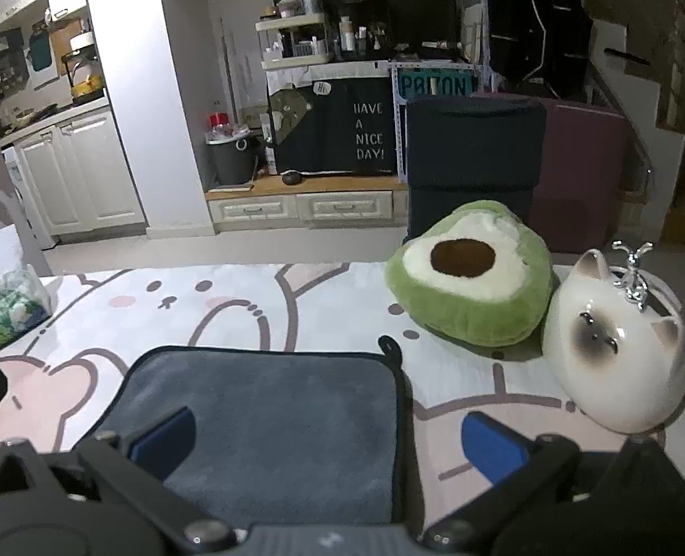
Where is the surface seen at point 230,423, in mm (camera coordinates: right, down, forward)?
(-99, 128, 341)

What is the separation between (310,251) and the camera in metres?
1.985

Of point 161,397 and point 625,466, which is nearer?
point 625,466

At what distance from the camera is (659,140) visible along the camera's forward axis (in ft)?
5.143

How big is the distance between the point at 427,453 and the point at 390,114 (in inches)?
70.37

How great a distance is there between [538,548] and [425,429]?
0.308 meters

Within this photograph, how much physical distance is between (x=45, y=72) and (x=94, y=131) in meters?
0.990

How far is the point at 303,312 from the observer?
47.6 centimetres

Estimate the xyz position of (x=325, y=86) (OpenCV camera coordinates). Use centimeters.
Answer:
(-7.5, -91.1, 180.8)

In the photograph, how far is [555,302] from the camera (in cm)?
36.2

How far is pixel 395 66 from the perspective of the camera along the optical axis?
166.6 centimetres

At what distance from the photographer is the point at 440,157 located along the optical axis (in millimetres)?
1027

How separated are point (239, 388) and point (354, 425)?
12.0 cm

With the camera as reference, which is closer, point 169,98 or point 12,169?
point 169,98

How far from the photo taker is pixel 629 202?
1805mm

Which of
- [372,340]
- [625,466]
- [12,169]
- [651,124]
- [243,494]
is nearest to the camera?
[625,466]

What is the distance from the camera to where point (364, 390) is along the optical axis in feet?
1.191

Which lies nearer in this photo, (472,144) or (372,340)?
(372,340)

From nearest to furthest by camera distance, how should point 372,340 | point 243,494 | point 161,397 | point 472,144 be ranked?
point 243,494
point 161,397
point 372,340
point 472,144

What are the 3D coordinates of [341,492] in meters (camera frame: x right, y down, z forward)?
(0.000, 0.152, 0.267)

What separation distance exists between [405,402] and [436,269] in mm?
130

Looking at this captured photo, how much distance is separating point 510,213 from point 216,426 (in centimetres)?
39.8

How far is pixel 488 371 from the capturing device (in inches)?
14.97
